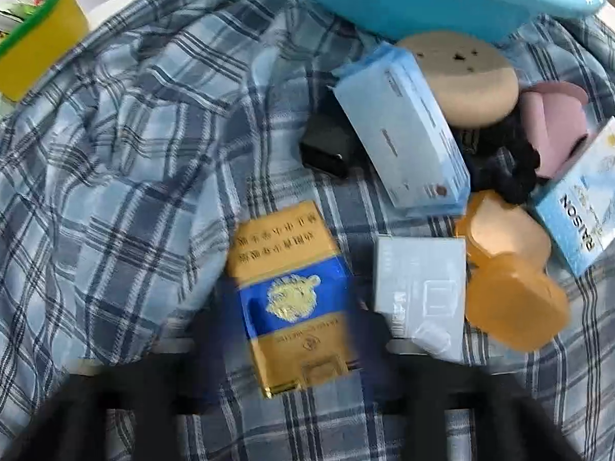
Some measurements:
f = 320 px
**Horizontally in the photo, is the path from the gold-and-blue pack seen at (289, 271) to the plaid cloth seen at (79, 232) to the right or to the left?**
Left

**Is the gold-and-blue pack over 3 centimeters wide? Return a boolean.**
True

